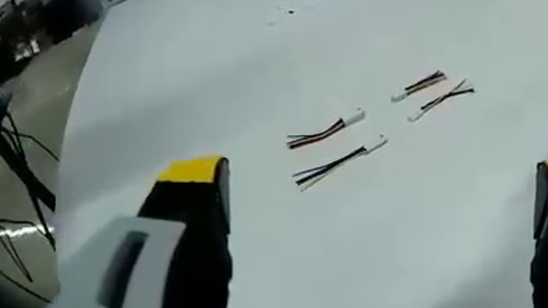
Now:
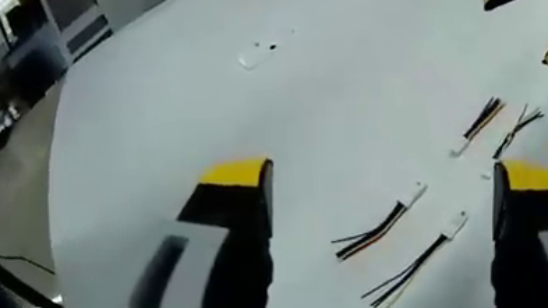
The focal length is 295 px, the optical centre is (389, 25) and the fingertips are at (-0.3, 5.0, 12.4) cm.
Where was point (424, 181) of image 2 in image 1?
[363, 108]
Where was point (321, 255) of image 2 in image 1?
[277, 143]
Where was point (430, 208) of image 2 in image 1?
[361, 128]
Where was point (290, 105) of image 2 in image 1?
[292, 51]
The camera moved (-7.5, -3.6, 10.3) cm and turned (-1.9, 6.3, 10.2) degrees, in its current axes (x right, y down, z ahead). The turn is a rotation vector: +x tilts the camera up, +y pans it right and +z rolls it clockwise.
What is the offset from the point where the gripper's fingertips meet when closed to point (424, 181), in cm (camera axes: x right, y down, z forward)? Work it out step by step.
Same point in image 1: (363, 108)
Lens distortion: large, but it has little effect on this depth
With the camera's turn undone = (363, 108) rotated by (1.9, -6.3, -10.2) degrees = (345, 105)
Shift in x = 345 - 424 = -79 px
Pixels from centre = 345 - 389 = -44 px
Depth = (focal length · move right - pixels from centre · move ahead) / shift = (295 · (-7.5) - (-44) · 10.3) / (-79) = (-2212.5 - (-453.2)) / (-79) = -1759.3 / (-79) = 22.3 cm
Right of the camera ≈ 2.9 cm
Down from the camera ≈ 13.1 cm
From the fingertips = (right, down, depth) - fingertips = (2.9, 13.1, 22.3) - (-0.3, 5.0, 12.4) = (3.2, 8.1, 9.9) cm
Between the fingers? no
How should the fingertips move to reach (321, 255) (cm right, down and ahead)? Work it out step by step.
Same point in image 1: (277, 143)
Lens distortion: too large to triangulate
Depth ≈ 16.9 cm
Right of the camera ≈ -5.2 cm
Down from the camera ≈ 17.5 cm
From the fingertips = (right, down, depth) - fingertips = (-5.2, 17.5, 16.9) - (-0.3, 5.0, 12.4) = (-4.9, 12.5, 4.5) cm
Between the fingers? no
